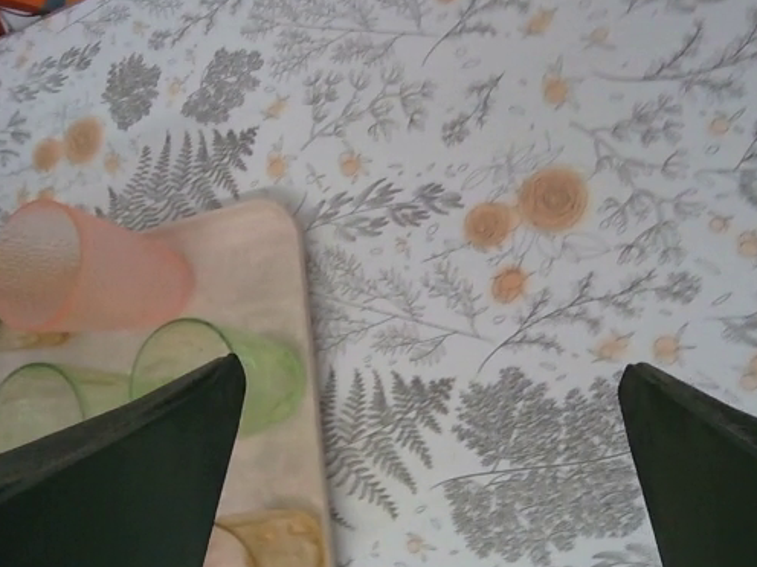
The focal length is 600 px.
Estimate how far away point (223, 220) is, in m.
0.422
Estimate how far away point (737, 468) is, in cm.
9.2
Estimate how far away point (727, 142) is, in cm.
32.1
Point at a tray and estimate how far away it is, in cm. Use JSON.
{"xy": [243, 247], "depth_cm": 41.5}
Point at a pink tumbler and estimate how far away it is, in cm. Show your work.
Pixel: (70, 270)
Edge pixels: (71, 330), (108, 222)
Size in pixels = √((108 - 71)² + (330 - 222)²) = 114 px
Physical size ≈ 6.6 cm
Distance = focal length · physical size / size in pixels = 600 · 6.6 / 114 = 34.7 cm
